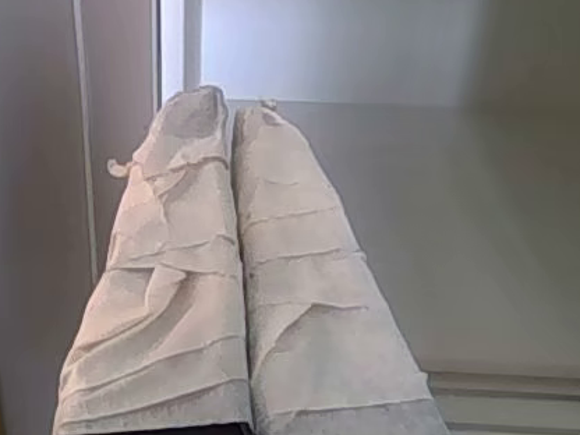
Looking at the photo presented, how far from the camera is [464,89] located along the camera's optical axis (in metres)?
1.245

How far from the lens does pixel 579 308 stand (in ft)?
3.350

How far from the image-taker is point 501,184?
1149mm

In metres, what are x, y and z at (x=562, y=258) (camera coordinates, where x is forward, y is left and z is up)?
(1.071, -0.297, -0.043)

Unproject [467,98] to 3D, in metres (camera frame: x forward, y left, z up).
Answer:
(1.254, -0.232, 0.161)

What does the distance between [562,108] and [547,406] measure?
472 millimetres

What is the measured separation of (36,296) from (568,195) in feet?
2.251

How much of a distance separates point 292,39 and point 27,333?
603 millimetres

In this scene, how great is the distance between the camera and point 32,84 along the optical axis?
593mm

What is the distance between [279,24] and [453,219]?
1.088ft

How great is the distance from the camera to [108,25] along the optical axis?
581mm

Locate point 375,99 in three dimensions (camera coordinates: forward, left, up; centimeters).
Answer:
(125.0, -11.2, 16.1)

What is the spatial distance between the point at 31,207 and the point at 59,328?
13.0 centimetres

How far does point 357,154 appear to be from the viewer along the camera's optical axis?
3.850 ft

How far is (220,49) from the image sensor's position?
1204 millimetres

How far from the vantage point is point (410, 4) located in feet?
3.813

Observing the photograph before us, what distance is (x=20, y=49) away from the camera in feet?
1.884
